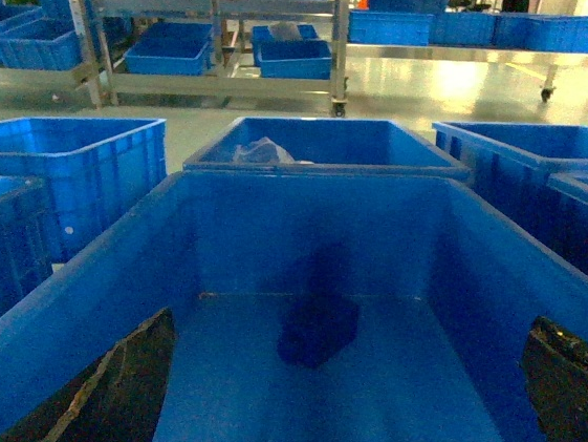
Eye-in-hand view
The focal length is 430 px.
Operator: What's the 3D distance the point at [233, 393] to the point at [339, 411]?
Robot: 3.9 inches
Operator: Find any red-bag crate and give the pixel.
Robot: I'd need a view that shows the red-bag crate, and this one doesn't.
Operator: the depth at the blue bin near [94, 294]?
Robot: 10.8 inches
